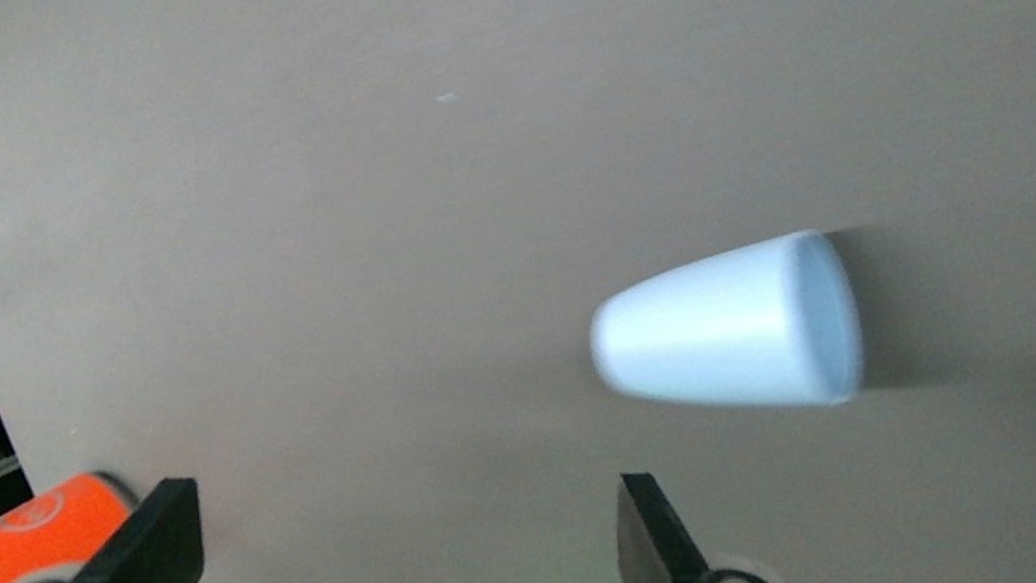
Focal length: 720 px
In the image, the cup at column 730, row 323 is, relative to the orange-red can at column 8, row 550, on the right.
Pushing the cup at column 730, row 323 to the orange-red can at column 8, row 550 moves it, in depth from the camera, farther
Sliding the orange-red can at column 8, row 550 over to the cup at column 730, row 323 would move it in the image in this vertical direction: up.
